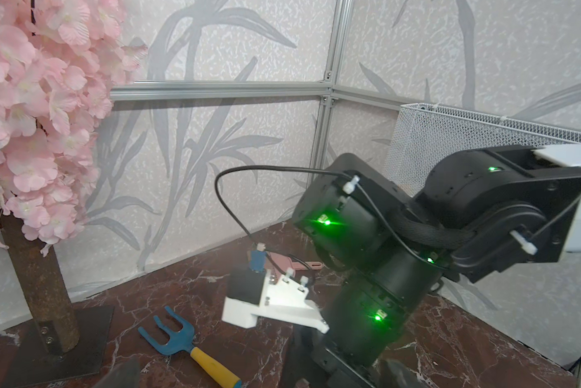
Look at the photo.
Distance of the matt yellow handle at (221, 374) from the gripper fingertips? 0.410 m
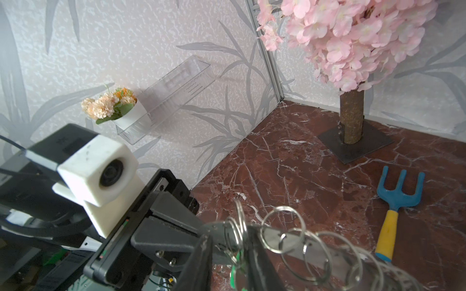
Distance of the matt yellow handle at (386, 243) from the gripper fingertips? 0.431 m
